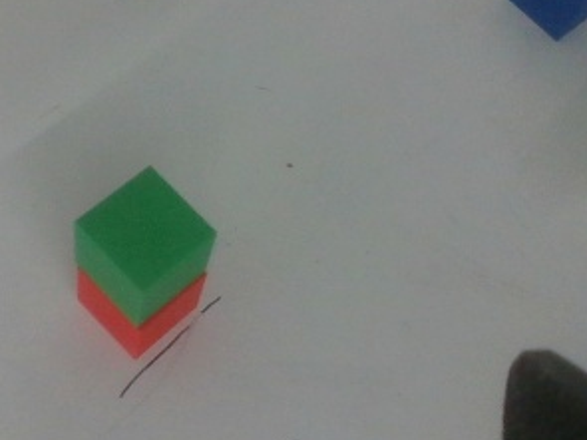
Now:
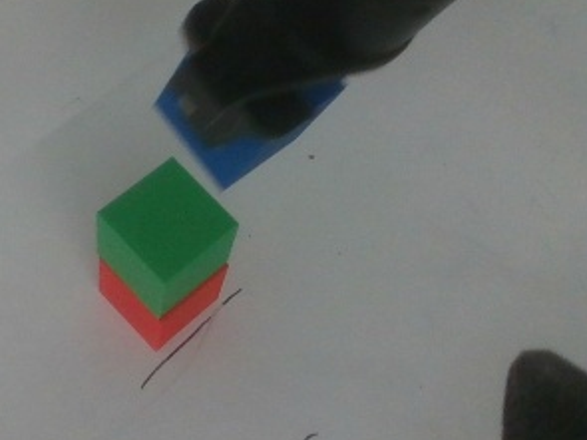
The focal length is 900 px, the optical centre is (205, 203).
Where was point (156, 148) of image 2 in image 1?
[134, 157]
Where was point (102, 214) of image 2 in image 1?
[80, 222]
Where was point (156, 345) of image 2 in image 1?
[135, 353]
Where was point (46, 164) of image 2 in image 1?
[25, 173]
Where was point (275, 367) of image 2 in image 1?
[255, 375]
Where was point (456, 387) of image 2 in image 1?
[434, 393]
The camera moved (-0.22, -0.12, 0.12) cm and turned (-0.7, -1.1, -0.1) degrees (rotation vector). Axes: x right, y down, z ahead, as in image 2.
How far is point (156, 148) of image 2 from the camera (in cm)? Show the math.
Match in image 1: (134, 157)
Lens distortion: small
Corrected for the turn = (134, 157) rotated by (0.7, 1.1, 0.1) degrees = (151, 146)
Parallax in x = 151 − 156 = -5 px, too small to triangulate
Depth by eye ≈ 58.8 cm
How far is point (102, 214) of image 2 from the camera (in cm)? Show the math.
Match in image 1: (80, 222)
Lens distortion: small
Corrected for the turn = (80, 222) rotated by (0.7, 1.1, 0.1) degrees = (98, 211)
Parallax in x = 98 − 102 = -4 px, too small to triangulate
Depth by eye ≈ 41.3 cm
